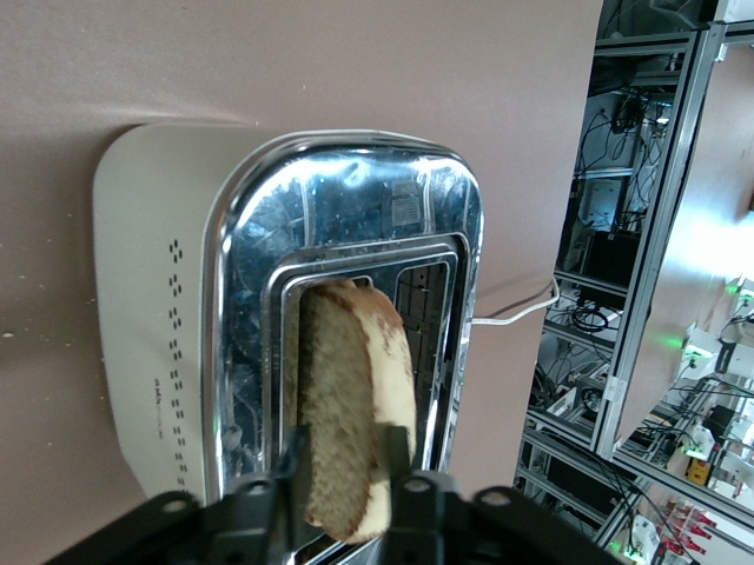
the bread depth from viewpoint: 0.161 m.
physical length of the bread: 0.097 m.
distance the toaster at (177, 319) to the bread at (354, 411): 0.075 m.
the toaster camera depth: 0.172 m.
